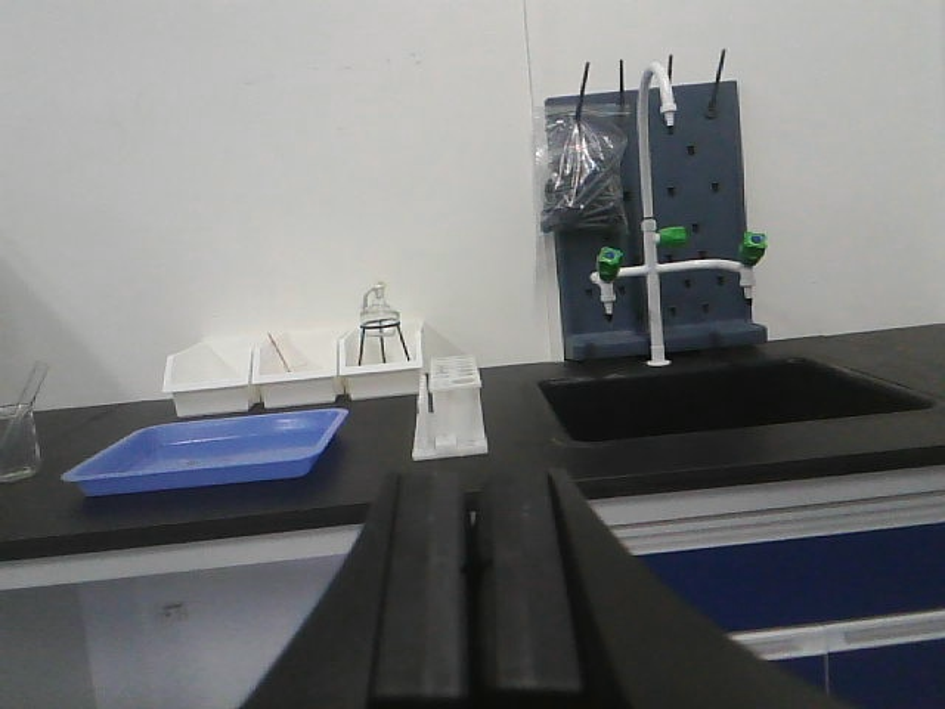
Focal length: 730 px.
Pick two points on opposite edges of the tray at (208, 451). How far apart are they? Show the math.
Physical span: about 33.3 cm
Opposite edges: (80, 464), (330, 440)
Span in the image = sqrt((330 - 80)^2 + (464 - 440)^2) = 251 px
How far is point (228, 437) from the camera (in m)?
1.15
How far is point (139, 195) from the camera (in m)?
1.51
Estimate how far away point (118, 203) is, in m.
1.51
